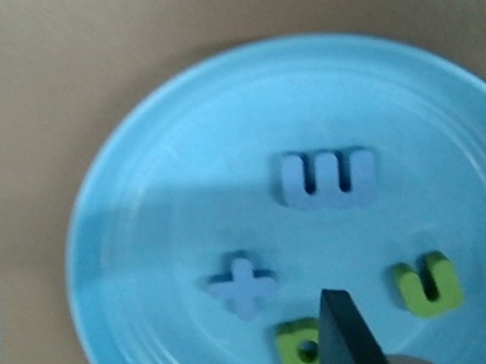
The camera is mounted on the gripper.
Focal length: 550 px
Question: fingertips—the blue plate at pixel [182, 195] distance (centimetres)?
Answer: 7.6 cm.

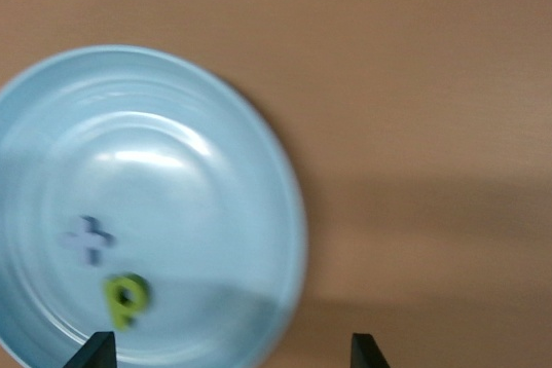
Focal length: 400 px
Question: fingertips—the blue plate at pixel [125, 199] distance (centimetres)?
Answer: 11.5 cm.

